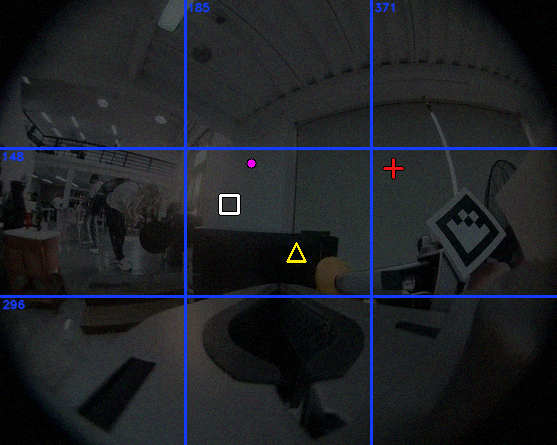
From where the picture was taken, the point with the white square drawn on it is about 2.222 metres away.
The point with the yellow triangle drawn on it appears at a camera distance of 0.430 metres.
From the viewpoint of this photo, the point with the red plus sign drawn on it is 1.058 metres away.
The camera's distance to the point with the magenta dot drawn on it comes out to 1.958 metres.
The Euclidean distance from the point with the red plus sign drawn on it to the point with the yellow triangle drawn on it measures 1.452 metres.
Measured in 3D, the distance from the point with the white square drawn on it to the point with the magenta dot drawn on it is 0.802 metres.
